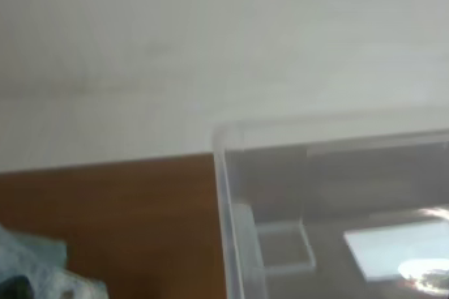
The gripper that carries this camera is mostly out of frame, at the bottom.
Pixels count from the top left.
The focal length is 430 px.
Q1. fingertips to the container seen at <376, 203> under 50 centimeters? Reply YES or NO.
A1. YES

